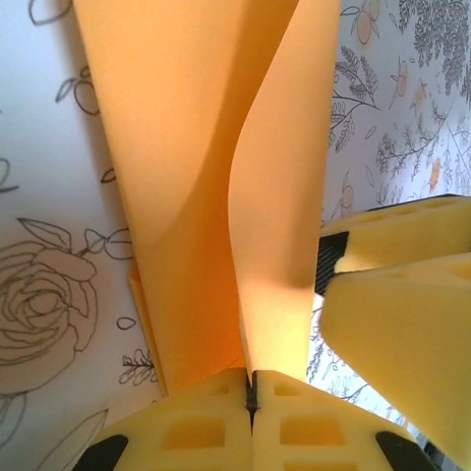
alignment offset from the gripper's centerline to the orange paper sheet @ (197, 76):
1.0 cm to the left; 6.8 cm up
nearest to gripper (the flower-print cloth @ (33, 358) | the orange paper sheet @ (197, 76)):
the flower-print cloth
